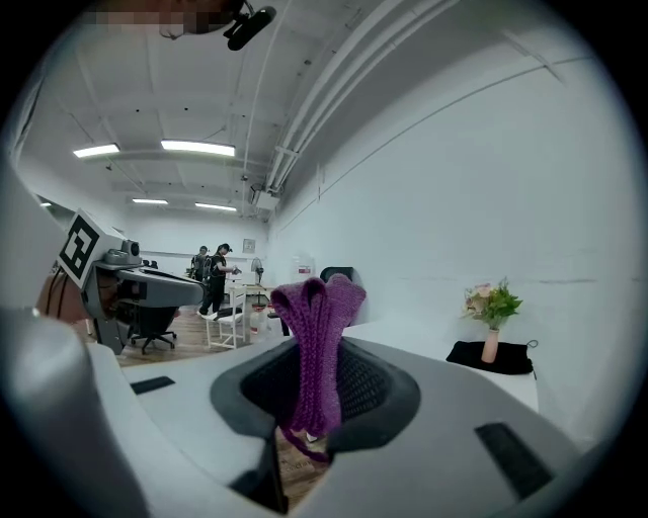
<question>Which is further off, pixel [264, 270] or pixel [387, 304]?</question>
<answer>pixel [264, 270]</answer>
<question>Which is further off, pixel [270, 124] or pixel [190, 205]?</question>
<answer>pixel [190, 205]</answer>
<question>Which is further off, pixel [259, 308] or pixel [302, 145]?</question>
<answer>pixel [259, 308]</answer>
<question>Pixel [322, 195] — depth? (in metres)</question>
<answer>1.97 meters</answer>
